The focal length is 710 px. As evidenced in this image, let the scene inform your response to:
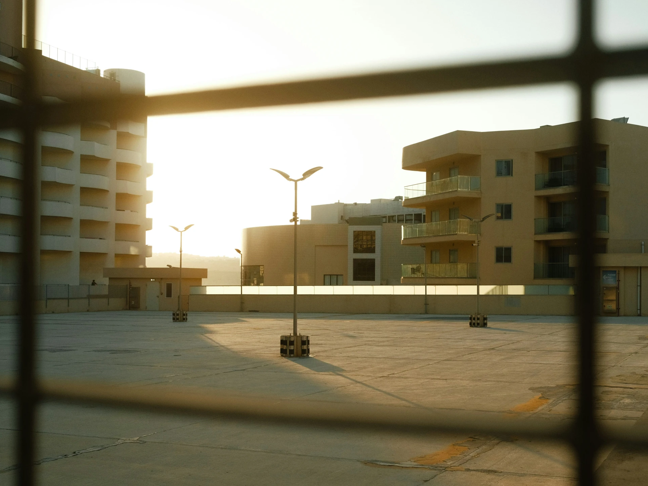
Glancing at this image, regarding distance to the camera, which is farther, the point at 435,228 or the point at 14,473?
the point at 435,228

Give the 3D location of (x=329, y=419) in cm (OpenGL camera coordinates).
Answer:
(1, -36, -144)

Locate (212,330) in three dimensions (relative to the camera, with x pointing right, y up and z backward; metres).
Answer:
(-5.17, -4.07, -33.37)

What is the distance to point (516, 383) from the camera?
14.7 meters

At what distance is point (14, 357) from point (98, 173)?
67.3 m

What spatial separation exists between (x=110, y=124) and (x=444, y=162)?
174 feet

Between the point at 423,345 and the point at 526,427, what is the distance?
23.5 meters

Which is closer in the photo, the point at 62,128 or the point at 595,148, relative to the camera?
the point at 595,148

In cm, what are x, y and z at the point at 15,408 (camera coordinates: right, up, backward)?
(-85, -45, -199)

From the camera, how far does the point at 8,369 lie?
1778 centimetres

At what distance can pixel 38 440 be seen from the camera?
6.72 feet

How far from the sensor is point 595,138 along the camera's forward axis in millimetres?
1208

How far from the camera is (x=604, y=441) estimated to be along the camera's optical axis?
1.17 meters

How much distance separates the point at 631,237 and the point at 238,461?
1590 inches

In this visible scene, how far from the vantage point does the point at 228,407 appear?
1.55 meters

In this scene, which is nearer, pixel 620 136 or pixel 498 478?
pixel 498 478

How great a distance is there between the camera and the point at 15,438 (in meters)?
2.04

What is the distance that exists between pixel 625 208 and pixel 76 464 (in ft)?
134

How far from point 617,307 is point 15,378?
44.1m

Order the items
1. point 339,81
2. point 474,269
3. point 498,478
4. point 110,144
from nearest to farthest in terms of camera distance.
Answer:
point 339,81 < point 498,478 < point 474,269 < point 110,144

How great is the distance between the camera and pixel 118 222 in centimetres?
6876

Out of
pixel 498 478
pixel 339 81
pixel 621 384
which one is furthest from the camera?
pixel 621 384

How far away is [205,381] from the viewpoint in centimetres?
1548
